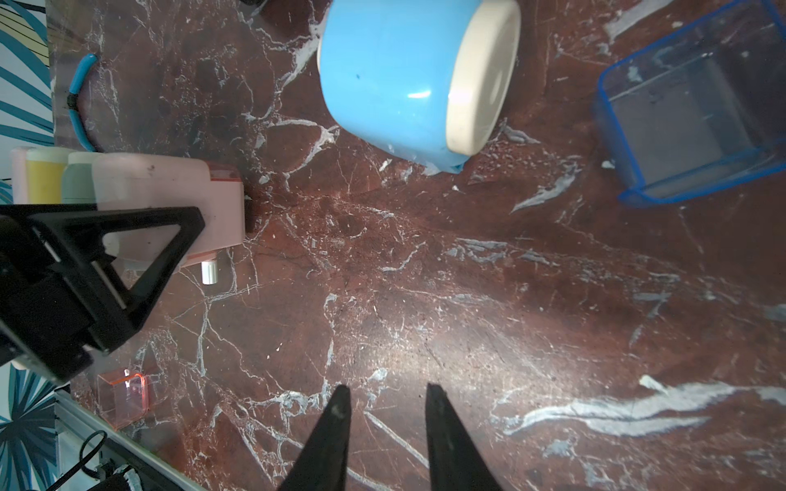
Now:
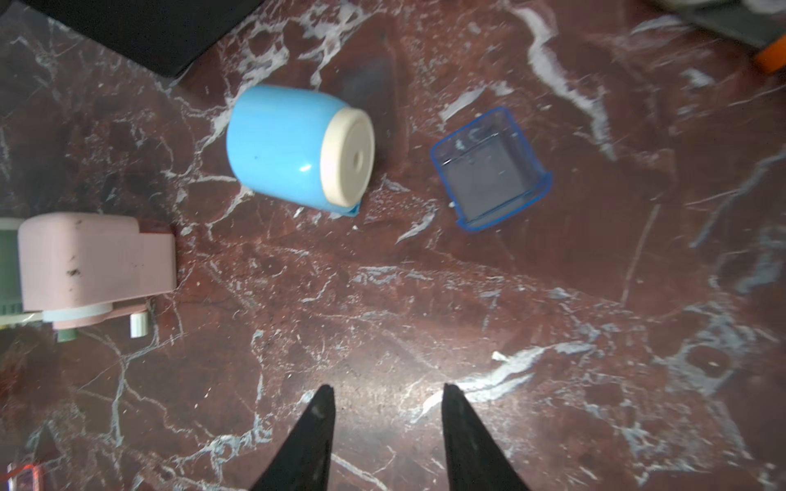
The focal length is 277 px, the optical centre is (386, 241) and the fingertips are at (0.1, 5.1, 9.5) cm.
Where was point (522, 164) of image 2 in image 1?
[753, 102]
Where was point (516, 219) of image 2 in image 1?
[725, 193]
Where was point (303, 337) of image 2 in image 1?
[381, 310]
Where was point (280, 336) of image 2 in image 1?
[354, 304]
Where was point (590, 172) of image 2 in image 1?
out of view
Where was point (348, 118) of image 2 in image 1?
[501, 11]
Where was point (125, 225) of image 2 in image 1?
[196, 170]
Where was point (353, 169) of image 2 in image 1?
[488, 99]
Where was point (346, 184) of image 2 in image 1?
[479, 120]
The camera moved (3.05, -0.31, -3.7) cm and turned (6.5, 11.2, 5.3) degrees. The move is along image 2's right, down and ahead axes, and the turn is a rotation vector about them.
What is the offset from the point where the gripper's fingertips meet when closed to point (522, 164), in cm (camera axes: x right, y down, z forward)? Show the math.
In image 1: (753, 102)
Lens distortion: small
With the camera's turn undone = (753, 102) rotated by (-6.5, -11.2, -5.3) degrees = (612, 138)
Disparity in x = 612 - 522 = 90 px
Pixels from centre = 612 - 386 = 226 px
Depth = (focal length * move right - pixels from centre * move ahead) / disparity = (277 * 3.05 - 226 * (-3.7)) / 90 = (844.85 - (-836.2)) / 90 = 1681.05 / 90 = 18.7 cm
Right of the camera: about 9.2 cm
Down from the camera: about -4.9 cm
Offset = (right, down, depth) - fingertips = (9.2, -4.9, 18.7) - (0.1, 5.1, 9.5) = (9.1, -10.0, 9.2) cm
Between the fingers? no
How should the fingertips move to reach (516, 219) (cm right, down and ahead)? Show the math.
In image 1: (725, 193)
Lens distortion: small
With the camera's turn undone = (725, 193) rotated by (-6.5, -11.2, -5.3) degrees = (608, 208)
Disparity in x = 608 - 516 = 92 px
Pixels from centre = 608 - 386 = 222 px
Depth = (focal length * move right - pixels from centre * move ahead) / disparity = (277 * 3.05 - 222 * (-3.7)) / 92 = (844.85 - (-821.4)) / 92 = 1666.25 / 92 = 18.1 cm
Right of the camera = (x - centre x) * depth / focal length = (516 - 386) * 18.1 / 277 = 8.5 cm
Down from the camera = (y - centre y) * depth / focal length = (219 - 241) * 18.1 / 277 = -1.4 cm
Offset = (right, down, depth) - fingertips = (8.5, -1.4, 18.1) - (0.1, 5.1, 9.5) = (8.4, -6.5, 8.6) cm
Between the fingers? no
